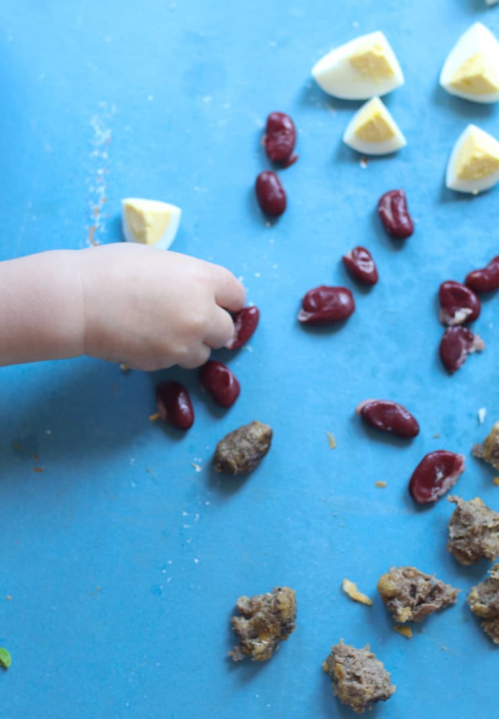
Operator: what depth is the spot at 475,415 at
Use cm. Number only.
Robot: 34.4
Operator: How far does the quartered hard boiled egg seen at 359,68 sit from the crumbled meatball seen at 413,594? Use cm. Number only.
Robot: 16.3
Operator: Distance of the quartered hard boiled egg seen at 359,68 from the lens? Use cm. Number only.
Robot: 35.5
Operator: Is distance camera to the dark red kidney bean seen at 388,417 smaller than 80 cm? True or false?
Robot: True
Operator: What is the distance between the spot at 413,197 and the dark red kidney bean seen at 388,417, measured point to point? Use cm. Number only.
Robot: 7.2
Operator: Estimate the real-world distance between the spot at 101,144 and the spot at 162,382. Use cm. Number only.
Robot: 7.9
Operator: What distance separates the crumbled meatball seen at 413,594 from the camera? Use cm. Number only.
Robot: 32.7
